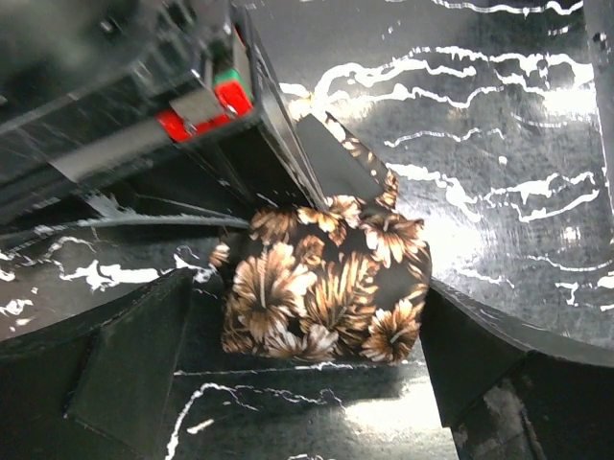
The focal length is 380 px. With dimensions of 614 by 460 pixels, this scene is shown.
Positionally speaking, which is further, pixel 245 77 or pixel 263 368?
pixel 263 368

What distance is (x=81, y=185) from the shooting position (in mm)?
92

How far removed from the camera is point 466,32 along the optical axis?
7.41 inches

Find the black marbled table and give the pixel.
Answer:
[499,144]

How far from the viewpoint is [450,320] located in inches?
4.35

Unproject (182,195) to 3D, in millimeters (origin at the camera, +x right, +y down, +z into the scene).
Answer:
(-44, -13, 130)

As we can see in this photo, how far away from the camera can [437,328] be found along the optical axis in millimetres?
120

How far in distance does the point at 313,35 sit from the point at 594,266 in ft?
0.58

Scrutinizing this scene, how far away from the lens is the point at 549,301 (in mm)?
174

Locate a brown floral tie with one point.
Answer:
(288, 287)

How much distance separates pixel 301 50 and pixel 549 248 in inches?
6.01

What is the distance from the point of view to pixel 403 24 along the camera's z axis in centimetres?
18.6

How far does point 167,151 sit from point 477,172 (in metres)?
0.15

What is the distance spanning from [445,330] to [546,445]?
0.148 ft

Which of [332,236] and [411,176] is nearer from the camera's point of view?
[332,236]

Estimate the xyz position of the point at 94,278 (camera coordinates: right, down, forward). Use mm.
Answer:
(-93, 20, 162)

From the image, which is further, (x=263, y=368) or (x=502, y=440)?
(x=263, y=368)

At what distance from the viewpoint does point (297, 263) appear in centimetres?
11.0

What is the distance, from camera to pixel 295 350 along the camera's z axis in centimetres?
11.5
